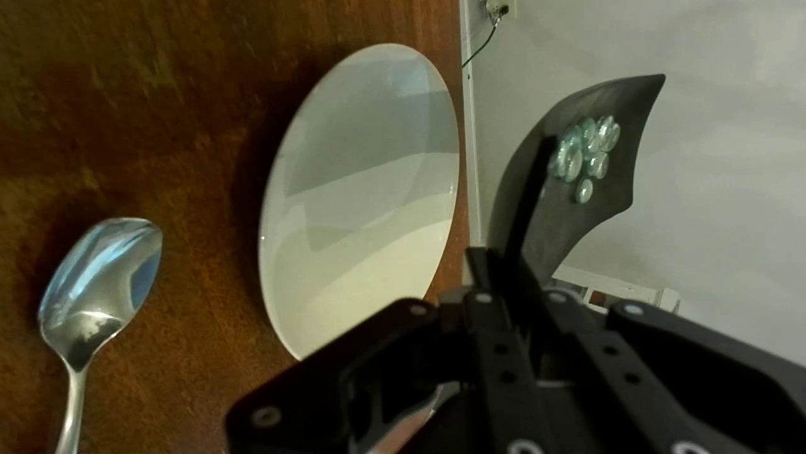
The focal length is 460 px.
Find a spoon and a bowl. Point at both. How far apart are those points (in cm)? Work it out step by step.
Spoon: at (101, 284), depth: about 18.1 cm
Bowl: at (365, 190), depth: about 33.2 cm
Gap in the image plane: about 10.3 cm
Depth gap = 33.2 - 18.1 = 15.1 cm
Distance = sqrt(gap in the image plane^2 + depth gap^2) = sqrt(10.3^2 + 15.1^2) = 18.3 cm
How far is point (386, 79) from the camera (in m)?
0.30
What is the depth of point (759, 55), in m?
1.36
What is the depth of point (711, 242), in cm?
181.9
